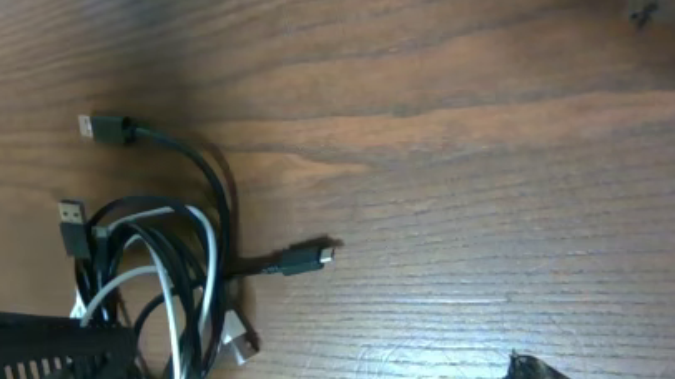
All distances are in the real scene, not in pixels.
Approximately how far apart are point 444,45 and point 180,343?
18.3cm

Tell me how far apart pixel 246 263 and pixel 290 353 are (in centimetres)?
4.8

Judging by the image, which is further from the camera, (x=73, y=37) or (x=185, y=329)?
(x=73, y=37)

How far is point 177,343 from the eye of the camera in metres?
0.259

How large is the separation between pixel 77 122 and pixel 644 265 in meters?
0.293

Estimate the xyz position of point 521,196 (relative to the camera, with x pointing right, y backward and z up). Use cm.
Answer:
(6.8, -21.1, -0.3)

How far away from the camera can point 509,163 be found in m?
0.213

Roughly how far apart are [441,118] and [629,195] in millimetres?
71

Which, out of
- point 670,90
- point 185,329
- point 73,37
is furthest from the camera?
point 73,37

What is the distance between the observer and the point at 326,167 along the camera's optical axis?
0.800ft

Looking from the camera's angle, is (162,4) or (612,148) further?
(162,4)

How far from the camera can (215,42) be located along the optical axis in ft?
0.877

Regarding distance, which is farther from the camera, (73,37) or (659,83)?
(73,37)

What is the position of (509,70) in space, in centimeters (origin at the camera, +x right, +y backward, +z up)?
(6.3, -21.2, 4.4)

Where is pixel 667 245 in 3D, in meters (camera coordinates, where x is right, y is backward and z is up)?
(0.110, -0.193, -0.019)

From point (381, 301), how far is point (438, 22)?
0.382 feet

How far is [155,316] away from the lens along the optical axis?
28.9 centimetres

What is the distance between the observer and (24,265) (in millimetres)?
337

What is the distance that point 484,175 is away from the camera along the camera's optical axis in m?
0.216

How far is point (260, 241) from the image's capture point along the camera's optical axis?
25.9 centimetres

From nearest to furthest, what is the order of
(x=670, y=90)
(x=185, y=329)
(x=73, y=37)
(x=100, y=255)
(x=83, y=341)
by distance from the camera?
(x=670, y=90)
(x=83, y=341)
(x=185, y=329)
(x=100, y=255)
(x=73, y=37)

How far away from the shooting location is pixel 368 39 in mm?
235

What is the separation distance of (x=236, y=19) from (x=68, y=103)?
0.128 meters
